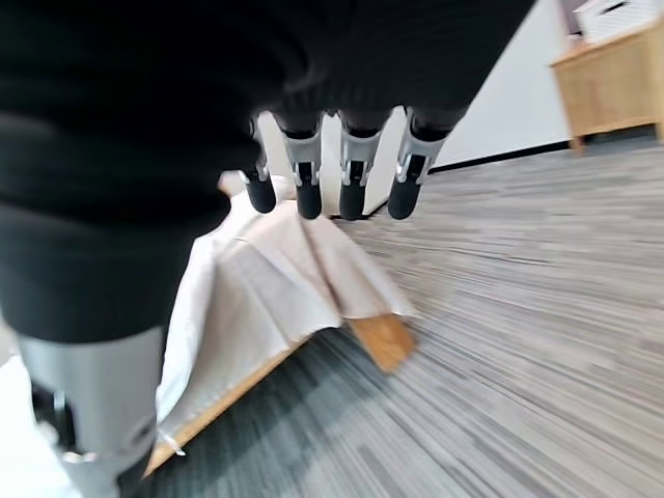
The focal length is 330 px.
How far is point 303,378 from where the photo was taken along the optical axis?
1.214 m

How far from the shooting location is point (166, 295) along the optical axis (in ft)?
0.238

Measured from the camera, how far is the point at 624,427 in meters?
0.580

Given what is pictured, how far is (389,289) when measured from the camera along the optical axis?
936 mm

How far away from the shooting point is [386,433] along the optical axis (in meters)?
0.838

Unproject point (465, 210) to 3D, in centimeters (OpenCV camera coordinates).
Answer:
(71.2, -26.3, 157.2)

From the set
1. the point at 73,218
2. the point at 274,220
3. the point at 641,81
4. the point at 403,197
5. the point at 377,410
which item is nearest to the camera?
the point at 73,218

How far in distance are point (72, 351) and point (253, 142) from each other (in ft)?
0.184

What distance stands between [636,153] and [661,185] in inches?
11.21

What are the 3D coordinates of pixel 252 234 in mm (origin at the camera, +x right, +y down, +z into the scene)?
(-158, -75, 809)

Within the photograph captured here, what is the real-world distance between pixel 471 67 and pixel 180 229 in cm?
7.4

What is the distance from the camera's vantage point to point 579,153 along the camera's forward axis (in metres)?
1.424

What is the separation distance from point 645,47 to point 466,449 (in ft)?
4.566

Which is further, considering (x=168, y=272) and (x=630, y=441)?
(x=630, y=441)

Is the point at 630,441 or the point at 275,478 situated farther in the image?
the point at 275,478

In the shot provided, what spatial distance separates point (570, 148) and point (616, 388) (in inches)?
52.30

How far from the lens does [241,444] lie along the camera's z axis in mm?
1109

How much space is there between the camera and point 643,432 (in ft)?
1.833

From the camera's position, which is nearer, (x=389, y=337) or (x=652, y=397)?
(x=652, y=397)

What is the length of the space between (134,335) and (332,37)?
73 millimetres

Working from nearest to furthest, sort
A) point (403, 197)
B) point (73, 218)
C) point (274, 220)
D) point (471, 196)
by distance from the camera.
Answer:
point (73, 218)
point (403, 197)
point (274, 220)
point (471, 196)

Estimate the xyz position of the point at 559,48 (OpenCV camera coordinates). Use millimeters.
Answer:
(1012, -903, 1356)

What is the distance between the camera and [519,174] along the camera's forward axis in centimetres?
156.9
